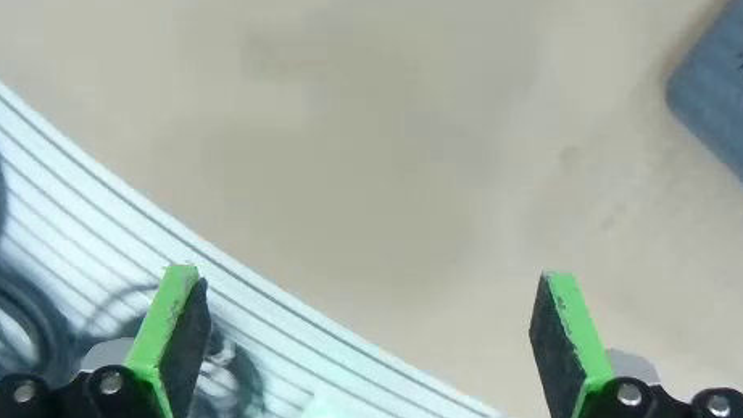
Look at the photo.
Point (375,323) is 0.000 m above the table.
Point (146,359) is 0.238 m above the table.
